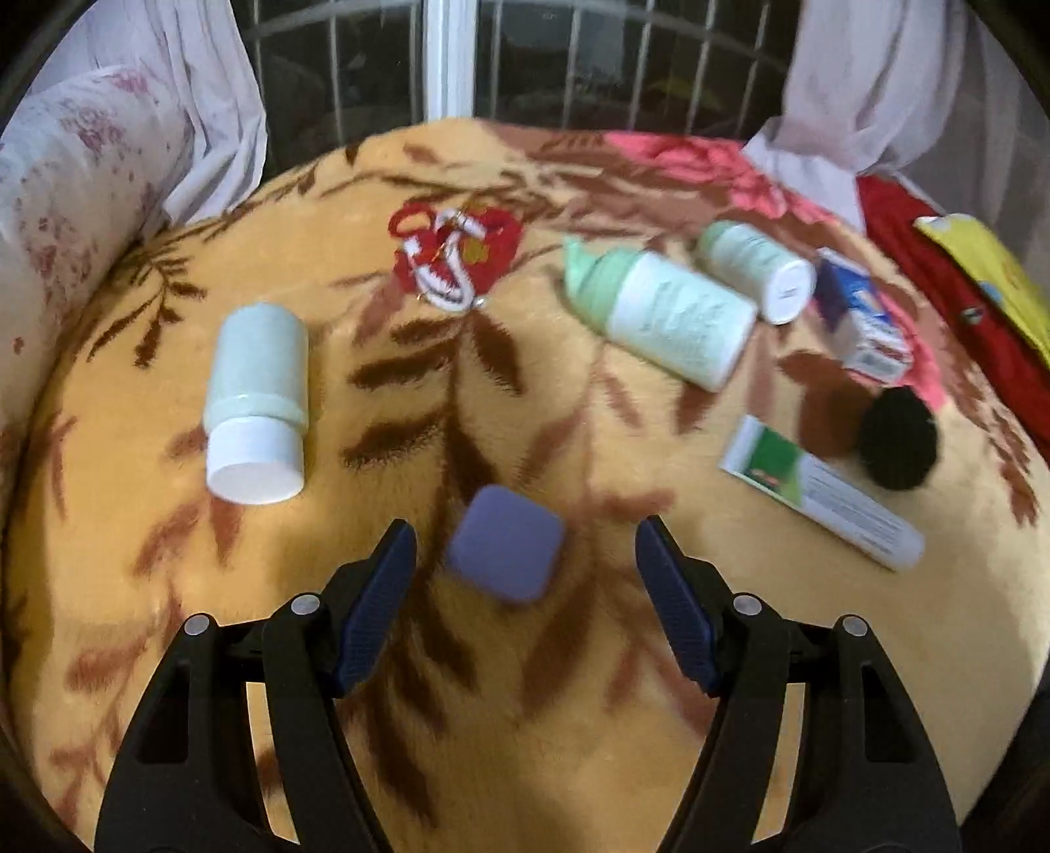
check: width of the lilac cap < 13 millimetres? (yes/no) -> no
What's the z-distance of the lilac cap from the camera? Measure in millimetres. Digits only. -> 115
